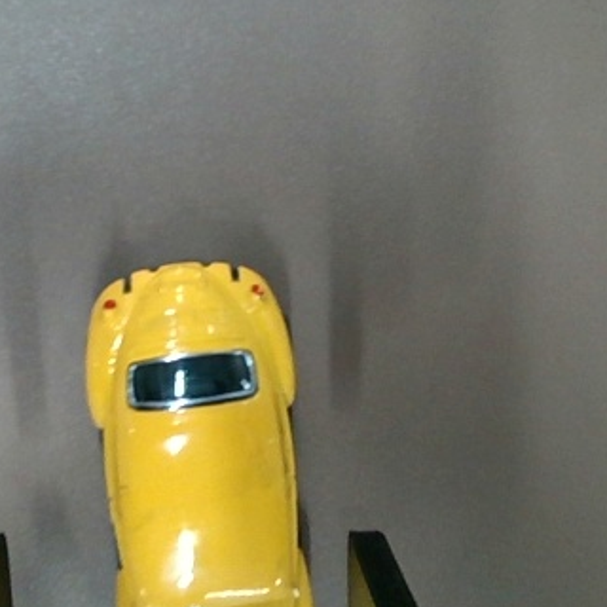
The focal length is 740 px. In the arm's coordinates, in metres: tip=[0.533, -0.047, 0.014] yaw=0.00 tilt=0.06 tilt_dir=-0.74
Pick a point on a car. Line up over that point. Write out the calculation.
Car: at (196, 503)
Spot straight below the gripper: (180, 554)
Offset right in the image ≈ 0.004 m
Offset up in the image ≈ 0.017 m
Image right, in the arm's axes = (cos(yaw), sin(yaw)) = (cos(0.00), sin(0.00)) = (1.000, 0.000)
Image up, in the arm's axes = (-sin(yaw), cos(yaw)) = (0.000, 1.000)
Move = offset right × image right + offset up × image up = 0.004 × (1.000, 0.000) + 0.017 × (0.000, 1.000) = (0.004, 0.017) m
New position = tip + move = (0.533, -0.047) + (0.004, 0.017) = (0.537, -0.030) m
Distance to move = √(0.004² + 0.017²) = 0.017 m
Lined up before the move (within 0.02 m)? 0.017 < 0.02, so yes
